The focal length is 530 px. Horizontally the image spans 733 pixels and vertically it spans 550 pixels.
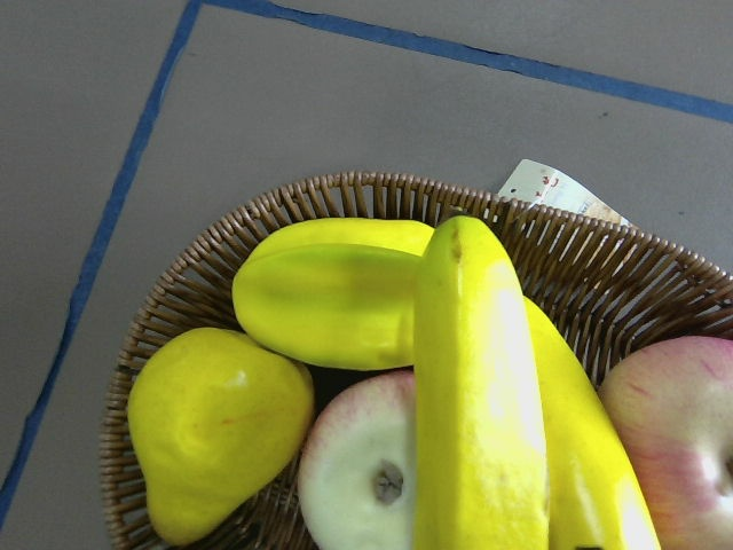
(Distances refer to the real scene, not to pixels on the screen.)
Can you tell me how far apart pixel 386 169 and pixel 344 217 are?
5.4cm

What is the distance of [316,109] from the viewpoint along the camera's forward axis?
292 mm

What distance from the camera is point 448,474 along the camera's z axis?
14.1 centimetres

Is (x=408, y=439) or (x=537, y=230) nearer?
(x=408, y=439)

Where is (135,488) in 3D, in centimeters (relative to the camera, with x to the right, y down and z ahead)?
(-9.9, 9.2, 22.5)

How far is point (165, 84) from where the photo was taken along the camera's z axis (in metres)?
0.301

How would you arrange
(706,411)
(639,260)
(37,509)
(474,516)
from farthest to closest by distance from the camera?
1. (37,509)
2. (639,260)
3. (706,411)
4. (474,516)

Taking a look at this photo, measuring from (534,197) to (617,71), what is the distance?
0.288 feet

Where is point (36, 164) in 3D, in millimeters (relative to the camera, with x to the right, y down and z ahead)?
(-188, -62, 299)

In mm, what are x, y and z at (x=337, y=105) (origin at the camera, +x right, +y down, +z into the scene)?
(-17, -92, 292)

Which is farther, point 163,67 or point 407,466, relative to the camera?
point 163,67

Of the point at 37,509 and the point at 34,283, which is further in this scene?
the point at 34,283

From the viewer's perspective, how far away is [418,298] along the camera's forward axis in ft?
0.551

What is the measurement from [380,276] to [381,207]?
0.051 m

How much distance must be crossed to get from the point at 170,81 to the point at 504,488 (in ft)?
0.904

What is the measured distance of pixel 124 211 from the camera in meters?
0.291

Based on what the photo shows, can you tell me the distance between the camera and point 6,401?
10.94 inches

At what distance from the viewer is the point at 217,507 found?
0.650ft

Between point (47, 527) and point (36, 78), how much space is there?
9.75 inches

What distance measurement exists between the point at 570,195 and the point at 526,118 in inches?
1.95

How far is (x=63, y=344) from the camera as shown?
0.281m

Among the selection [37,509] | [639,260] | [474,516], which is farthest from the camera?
[37,509]

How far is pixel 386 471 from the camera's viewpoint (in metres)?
0.179
